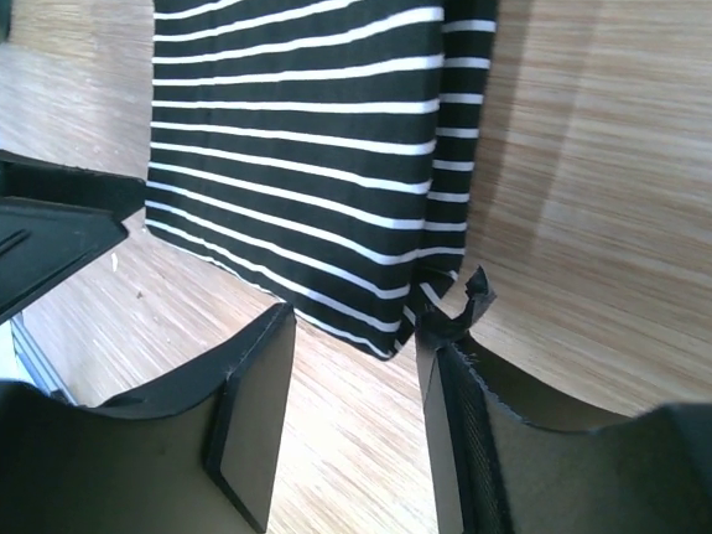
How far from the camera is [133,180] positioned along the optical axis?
242mm

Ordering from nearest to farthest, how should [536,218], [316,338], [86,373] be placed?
[536,218]
[316,338]
[86,373]

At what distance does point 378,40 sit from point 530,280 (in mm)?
80

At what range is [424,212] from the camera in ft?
0.422

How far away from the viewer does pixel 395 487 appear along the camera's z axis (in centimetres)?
20.2

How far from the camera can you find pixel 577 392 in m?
0.139

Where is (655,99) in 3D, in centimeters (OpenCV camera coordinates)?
(7.0, -3.9, 11.1)

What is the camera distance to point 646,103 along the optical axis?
0.113m

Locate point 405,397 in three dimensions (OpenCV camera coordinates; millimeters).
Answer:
(19, 50, 188)

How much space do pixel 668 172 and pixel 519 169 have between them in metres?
0.038

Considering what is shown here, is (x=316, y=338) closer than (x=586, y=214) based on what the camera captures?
No

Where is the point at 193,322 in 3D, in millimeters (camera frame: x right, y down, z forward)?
(-100, 34, 302)

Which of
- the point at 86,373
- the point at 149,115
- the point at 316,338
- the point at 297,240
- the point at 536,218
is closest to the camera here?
the point at 536,218

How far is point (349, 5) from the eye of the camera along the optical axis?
0.134 m

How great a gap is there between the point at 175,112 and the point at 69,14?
0.211 meters

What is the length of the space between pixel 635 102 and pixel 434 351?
3.04 inches

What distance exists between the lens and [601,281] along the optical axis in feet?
0.421

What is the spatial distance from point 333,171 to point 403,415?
0.101m

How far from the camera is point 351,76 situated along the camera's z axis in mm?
136

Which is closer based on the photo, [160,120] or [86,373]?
[160,120]

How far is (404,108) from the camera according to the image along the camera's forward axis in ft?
0.401

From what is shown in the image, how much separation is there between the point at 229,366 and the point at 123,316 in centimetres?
33.8

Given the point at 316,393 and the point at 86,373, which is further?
the point at 86,373
